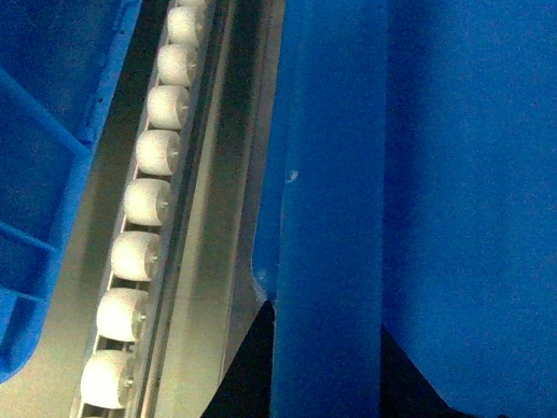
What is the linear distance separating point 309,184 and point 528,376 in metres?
0.195

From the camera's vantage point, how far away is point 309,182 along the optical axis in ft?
0.235

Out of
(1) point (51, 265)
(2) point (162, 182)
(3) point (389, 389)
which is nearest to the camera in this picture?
(3) point (389, 389)

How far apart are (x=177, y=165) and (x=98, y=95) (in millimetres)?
63

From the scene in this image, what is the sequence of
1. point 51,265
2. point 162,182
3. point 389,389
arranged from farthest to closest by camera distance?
point 162,182, point 51,265, point 389,389

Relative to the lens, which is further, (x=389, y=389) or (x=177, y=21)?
(x=177, y=21)

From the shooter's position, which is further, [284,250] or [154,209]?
[154,209]

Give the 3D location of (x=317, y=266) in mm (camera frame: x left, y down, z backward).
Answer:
(-6, 9, -70)

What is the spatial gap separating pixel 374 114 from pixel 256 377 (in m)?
0.048

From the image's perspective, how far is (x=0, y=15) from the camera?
0.597 feet

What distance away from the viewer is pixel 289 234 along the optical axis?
0.235 feet

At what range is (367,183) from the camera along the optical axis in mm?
72

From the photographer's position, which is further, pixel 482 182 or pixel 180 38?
pixel 180 38

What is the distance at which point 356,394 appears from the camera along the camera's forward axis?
0.066m

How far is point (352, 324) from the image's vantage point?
0.220ft

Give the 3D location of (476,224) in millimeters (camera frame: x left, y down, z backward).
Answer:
(-103, 8, -229)

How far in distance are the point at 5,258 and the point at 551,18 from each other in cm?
31.9

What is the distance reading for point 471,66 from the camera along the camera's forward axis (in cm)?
25.4

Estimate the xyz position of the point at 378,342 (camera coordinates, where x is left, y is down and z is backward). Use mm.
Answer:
(-16, 21, -68)

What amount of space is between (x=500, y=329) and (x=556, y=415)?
0.045 m

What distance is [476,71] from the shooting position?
0.829 feet

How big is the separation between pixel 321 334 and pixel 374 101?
0.040 meters

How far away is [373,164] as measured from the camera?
0.073 m
